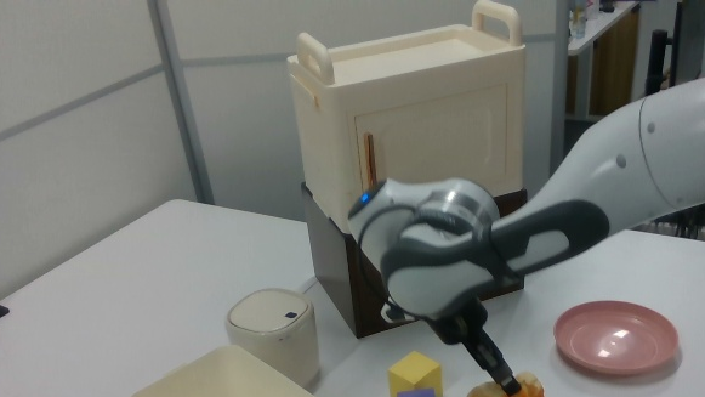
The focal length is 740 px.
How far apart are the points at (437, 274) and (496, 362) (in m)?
0.234
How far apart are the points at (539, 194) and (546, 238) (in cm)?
4.3
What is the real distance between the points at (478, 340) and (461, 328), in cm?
3.0
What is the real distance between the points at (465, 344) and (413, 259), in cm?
22.7
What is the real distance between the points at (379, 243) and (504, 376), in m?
0.263
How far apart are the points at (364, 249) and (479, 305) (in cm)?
17.5
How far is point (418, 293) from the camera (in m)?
0.781
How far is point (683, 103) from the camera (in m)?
0.634
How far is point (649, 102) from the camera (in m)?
0.663
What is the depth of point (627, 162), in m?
0.663
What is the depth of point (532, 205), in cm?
70.8
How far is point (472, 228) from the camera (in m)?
0.815
